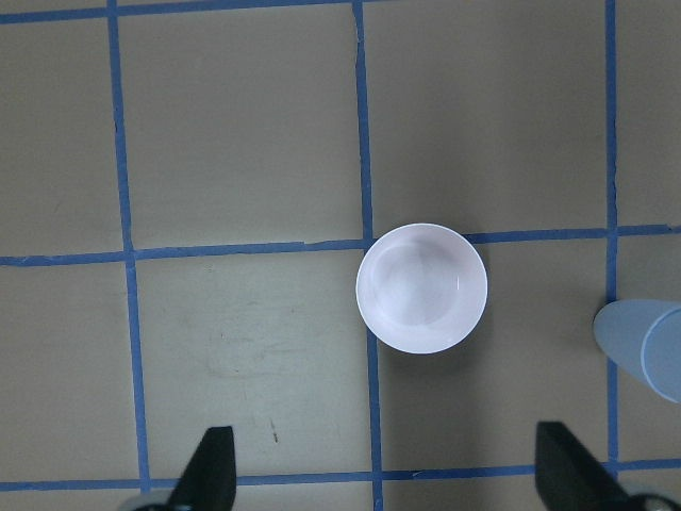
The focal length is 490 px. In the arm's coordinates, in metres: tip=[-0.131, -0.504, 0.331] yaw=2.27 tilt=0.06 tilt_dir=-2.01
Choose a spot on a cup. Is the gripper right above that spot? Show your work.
Cup: pixel (636, 332)
Where the gripper would land: (364, 298)
Offset right in the image ≈ 0.220 m
Offset up in the image ≈ -0.019 m
Image right, in the arm's axes = (cos(yaw), sin(yaw)) = (cos(2.27), sin(2.27)) = (-0.644, 0.765)
Image up, in the arm's axes = (-sin(yaw), cos(yaw)) = (-0.765, -0.644)
Move = offset right * image right + offset up * image up = 0.220 * (-0.644, 0.765) + (-0.019) * (-0.765, -0.644) = (-0.127, 0.181) m
New position = tip + move = (-0.131, -0.504) + (-0.127, 0.181) = (-0.258, -0.323) m
Distance to move = sqrt((-0.127)^2 + 0.181^2) = 0.221 m
Lined up (within 0.02 m)? 0.221 >= 0.02, so no
